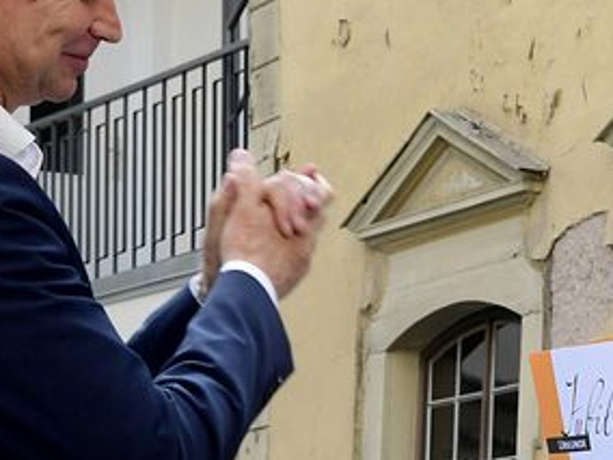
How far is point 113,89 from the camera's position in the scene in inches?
831

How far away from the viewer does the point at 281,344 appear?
3269 mm

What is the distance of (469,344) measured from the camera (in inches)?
552

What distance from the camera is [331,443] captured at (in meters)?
14.5

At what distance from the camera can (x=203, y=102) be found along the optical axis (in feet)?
60.1

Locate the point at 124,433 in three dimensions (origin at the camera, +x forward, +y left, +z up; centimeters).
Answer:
(301, 18, -20)

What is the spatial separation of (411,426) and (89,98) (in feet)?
23.8

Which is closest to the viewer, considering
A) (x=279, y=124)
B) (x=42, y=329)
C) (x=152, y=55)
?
(x=42, y=329)

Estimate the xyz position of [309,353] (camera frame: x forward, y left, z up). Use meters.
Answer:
(14.90, -0.02, -0.61)

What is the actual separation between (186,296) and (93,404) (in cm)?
57

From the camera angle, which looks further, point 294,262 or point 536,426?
point 536,426

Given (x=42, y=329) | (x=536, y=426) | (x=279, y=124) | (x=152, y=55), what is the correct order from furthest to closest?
(x=152, y=55) → (x=279, y=124) → (x=536, y=426) → (x=42, y=329)

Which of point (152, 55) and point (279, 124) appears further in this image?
point (152, 55)

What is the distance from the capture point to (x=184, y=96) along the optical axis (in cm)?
1857

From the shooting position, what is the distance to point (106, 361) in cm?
303

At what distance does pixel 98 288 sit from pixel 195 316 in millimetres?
15549

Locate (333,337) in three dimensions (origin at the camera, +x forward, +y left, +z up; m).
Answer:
(14.68, -0.13, -0.53)

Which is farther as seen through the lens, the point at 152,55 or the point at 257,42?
the point at 152,55

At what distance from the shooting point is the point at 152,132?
19.8 metres

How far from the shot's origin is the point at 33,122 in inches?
809

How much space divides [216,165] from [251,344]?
1551cm

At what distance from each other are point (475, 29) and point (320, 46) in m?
1.58

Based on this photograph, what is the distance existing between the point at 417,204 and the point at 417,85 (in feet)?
1.84
